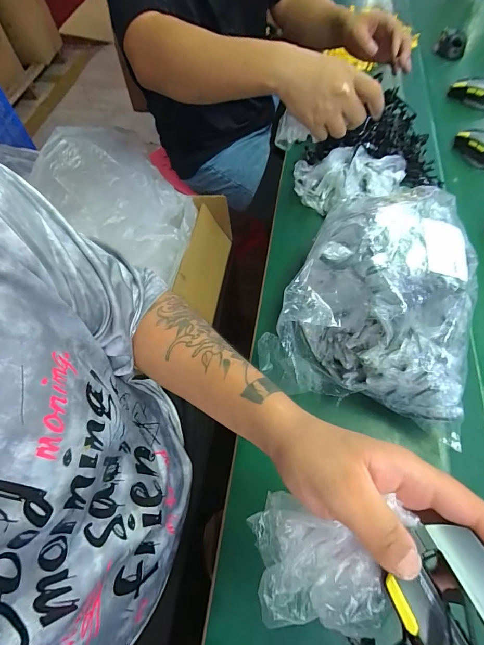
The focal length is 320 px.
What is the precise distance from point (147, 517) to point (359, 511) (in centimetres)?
23.4

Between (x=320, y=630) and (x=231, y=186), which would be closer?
(x=320, y=630)

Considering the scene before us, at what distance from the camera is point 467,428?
39.6 centimetres

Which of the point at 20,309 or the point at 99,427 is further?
the point at 99,427

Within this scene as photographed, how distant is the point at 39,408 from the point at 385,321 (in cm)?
32.4

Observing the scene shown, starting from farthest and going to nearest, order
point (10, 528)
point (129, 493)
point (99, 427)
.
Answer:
point (129, 493) > point (99, 427) > point (10, 528)

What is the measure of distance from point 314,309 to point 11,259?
0.897ft

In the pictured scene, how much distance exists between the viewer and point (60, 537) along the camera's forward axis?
241mm

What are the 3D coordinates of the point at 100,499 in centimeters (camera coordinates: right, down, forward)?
(-12.3, 15.4, 28.2)

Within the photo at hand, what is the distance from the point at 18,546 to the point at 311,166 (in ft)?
2.068

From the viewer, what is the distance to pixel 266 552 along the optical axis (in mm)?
232

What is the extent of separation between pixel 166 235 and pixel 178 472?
0.495 m

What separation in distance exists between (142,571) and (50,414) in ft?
0.715

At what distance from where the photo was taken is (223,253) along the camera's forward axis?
0.967 meters

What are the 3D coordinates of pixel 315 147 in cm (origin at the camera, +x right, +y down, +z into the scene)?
(14.5, -34.7, 64.3)

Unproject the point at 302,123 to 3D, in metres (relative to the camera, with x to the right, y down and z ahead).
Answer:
(0.088, -0.289, 0.471)

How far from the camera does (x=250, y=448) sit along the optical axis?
0.408 m

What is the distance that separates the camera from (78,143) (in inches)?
22.03

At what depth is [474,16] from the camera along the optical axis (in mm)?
1174

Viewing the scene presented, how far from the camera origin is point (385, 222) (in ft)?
1.202

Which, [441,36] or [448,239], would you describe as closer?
[448,239]

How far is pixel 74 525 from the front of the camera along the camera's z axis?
0.250 meters

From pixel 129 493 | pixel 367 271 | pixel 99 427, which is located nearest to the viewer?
pixel 99 427
